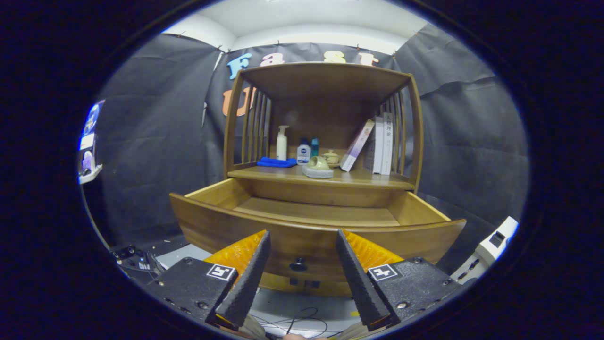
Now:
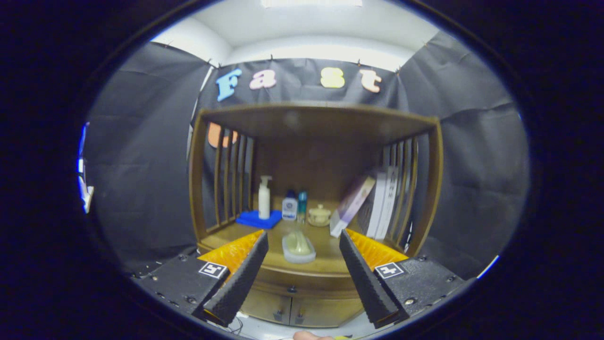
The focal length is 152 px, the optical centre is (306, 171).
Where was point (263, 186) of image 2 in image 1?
[281, 134]
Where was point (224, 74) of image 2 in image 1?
[235, 57]
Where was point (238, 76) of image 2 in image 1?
[248, 58]
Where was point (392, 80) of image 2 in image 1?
[388, 61]
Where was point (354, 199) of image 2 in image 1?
[359, 137]
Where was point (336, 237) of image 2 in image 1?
[347, 171]
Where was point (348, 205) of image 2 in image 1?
[354, 143]
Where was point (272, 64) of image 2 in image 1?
[280, 48]
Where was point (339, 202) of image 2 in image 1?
[347, 147]
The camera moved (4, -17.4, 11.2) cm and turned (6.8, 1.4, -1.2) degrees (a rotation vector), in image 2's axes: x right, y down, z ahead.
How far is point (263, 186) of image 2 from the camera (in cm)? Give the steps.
Same point in image 1: (281, 134)
Lens distortion: too large to triangulate
Estimated depth ~ 55.9 cm
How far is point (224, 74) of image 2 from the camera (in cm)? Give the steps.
Same point in image 1: (235, 57)
Lens distortion: too large to triangulate
Estimated depth ~ 91.6 cm
